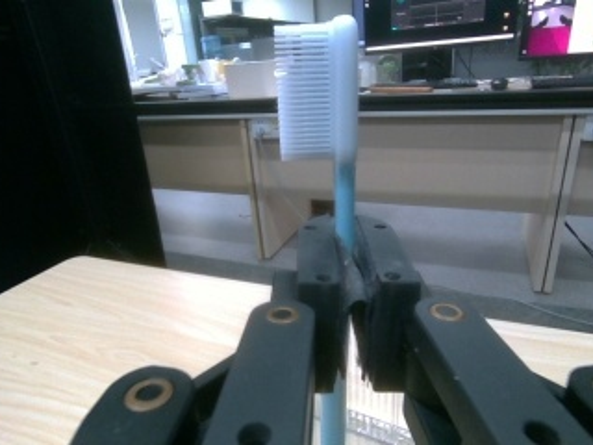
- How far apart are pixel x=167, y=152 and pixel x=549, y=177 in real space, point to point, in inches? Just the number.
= 63.3
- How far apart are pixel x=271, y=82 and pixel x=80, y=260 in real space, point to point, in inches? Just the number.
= 46.1
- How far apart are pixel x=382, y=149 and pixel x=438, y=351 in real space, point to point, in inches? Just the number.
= 60.5
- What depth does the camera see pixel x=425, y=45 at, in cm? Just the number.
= 168.5
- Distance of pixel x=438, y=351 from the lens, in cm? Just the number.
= 6.3
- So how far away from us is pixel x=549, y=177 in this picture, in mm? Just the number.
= 1320
